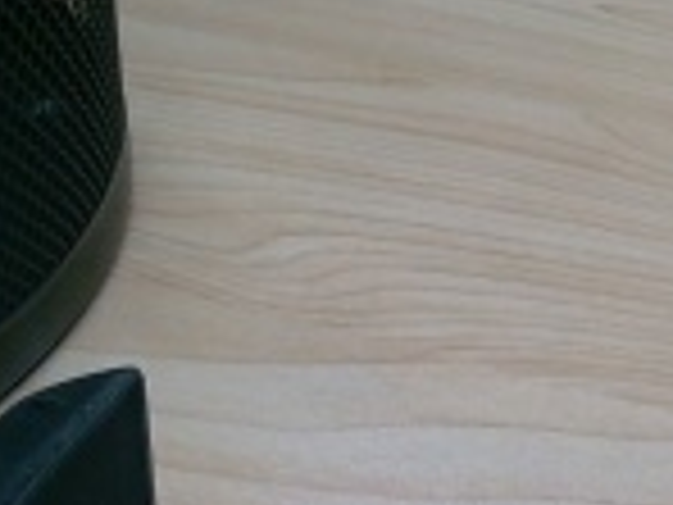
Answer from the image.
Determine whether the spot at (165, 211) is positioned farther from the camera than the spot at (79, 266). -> Yes.
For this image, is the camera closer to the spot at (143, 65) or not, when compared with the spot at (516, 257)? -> No.
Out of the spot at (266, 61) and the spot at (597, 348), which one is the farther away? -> The spot at (266, 61).
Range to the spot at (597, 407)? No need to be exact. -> ~186 millimetres.
